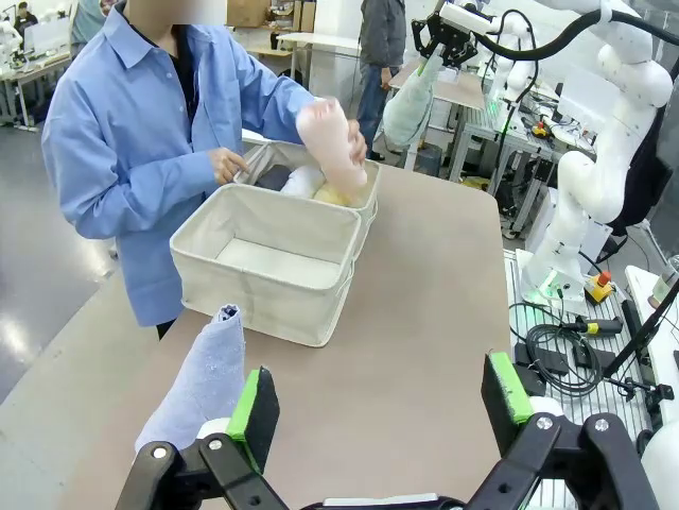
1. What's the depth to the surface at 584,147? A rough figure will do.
The surface at 584,147 sits about 192 centimeters away.
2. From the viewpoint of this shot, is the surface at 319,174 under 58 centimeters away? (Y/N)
N.
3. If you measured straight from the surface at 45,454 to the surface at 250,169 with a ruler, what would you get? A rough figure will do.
About 138 centimeters.
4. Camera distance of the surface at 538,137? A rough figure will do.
216 centimeters, roughly.
